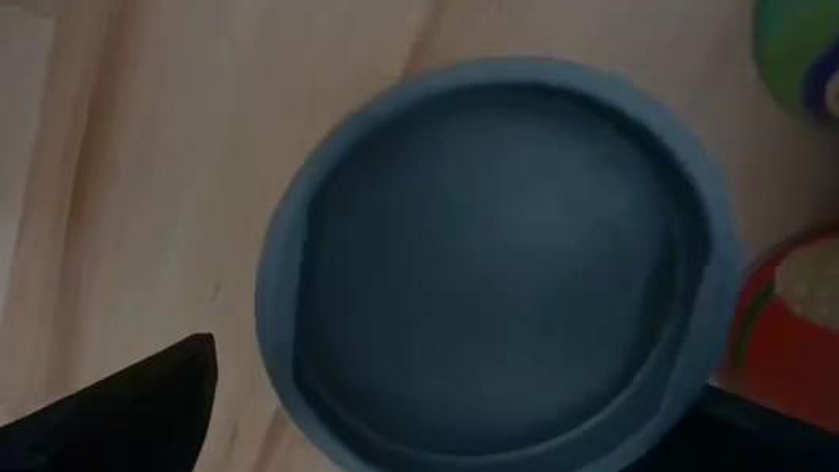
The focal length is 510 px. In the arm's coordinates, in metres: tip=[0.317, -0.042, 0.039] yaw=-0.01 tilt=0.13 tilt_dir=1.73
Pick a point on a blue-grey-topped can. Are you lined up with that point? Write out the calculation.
Blue-grey-topped can: at (497, 273)
Going straight down, the gripper lands at: (405, 367)
Offset right in the image: about 0.013 m
Offset up in the image: about 0.026 m
Image right, in the arm's axes = (cos(yaw), sin(yaw)) = (cos(-0.01), sin(-0.01)) = (1.000, -0.010)
Image up, in the arm's axes = (-sin(yaw), cos(yaw)) = (0.010, 1.000)
Move = offset right * image right + offset up * image up = 0.013 * (1.000, -0.010) + 0.026 * (0.010, 1.000) = (0.013, 0.026) m
Target = tip + move = (0.317, -0.042) + (0.013, 0.026) = (0.330, -0.016) m
Distance to move = sqrt(0.013^2 + 0.026^2) = 0.029 m
Lined up (within 0.02 m)? 0.029 >= 0.02, so no
